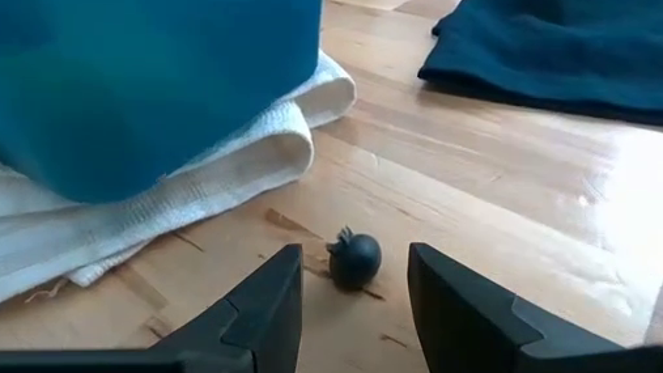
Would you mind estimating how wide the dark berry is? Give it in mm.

Roughly 14 millimeters.

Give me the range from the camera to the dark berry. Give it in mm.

Roughly 115 millimeters.

